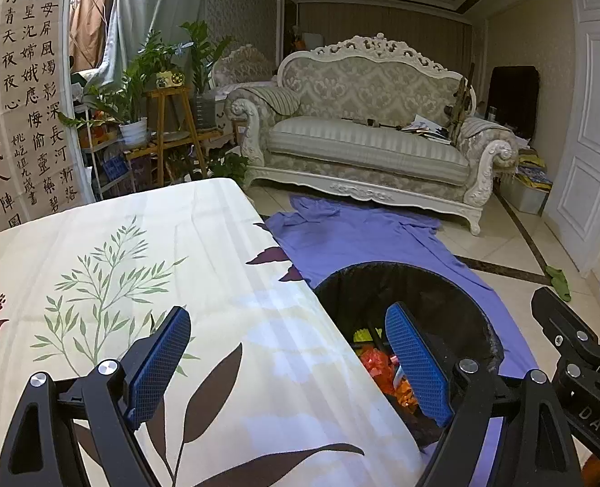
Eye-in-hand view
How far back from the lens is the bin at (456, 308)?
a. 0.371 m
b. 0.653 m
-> a
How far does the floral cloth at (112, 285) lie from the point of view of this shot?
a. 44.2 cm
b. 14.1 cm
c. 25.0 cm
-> c
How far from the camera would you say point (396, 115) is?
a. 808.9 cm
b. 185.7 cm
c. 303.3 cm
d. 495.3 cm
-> b
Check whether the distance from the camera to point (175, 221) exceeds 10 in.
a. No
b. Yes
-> b
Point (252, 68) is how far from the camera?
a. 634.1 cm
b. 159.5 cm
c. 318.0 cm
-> c
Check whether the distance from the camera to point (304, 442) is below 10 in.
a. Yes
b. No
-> a
